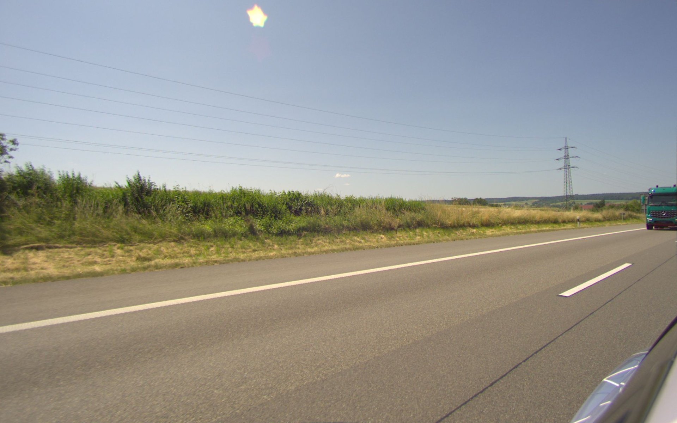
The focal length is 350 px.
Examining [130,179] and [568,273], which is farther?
[130,179]

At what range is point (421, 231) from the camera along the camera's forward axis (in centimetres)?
2103

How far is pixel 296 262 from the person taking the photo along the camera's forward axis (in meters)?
10.2

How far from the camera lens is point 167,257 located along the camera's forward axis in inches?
420

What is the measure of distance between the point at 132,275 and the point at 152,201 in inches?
239

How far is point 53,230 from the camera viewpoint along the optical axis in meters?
10.6

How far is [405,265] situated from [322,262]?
7.73ft

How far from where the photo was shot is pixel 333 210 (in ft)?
57.0

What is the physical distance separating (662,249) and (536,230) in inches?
488

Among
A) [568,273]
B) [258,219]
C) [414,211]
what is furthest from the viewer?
[414,211]

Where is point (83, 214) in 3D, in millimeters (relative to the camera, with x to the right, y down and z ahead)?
(-8226, 228, 11505)

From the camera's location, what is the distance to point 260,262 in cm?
1016

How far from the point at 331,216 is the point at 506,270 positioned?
1033 cm

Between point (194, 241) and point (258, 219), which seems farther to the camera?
point (258, 219)

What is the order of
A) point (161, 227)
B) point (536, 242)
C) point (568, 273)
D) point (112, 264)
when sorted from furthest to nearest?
point (536, 242) → point (161, 227) → point (112, 264) → point (568, 273)

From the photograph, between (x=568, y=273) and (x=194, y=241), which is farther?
(x=194, y=241)

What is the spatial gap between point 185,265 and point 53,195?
614 cm

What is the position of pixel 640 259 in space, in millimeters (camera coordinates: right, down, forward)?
(9488, 1541, 10853)

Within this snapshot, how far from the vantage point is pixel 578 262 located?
398 inches

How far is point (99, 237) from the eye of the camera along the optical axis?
11.1 metres

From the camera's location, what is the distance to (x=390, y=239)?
18327mm

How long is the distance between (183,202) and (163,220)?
4.52ft

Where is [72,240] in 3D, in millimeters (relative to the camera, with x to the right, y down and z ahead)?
(-7928, 977, 10596)
